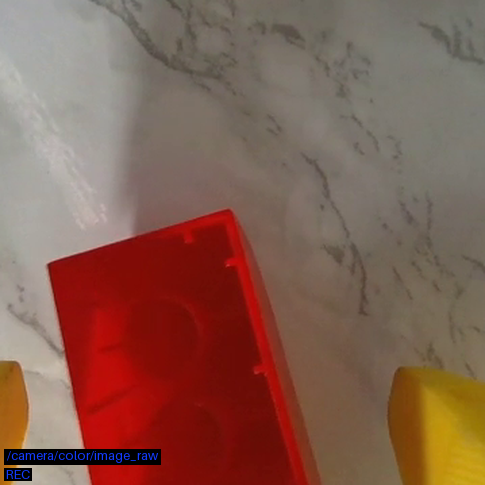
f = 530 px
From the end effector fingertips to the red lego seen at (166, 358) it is 2 cm.
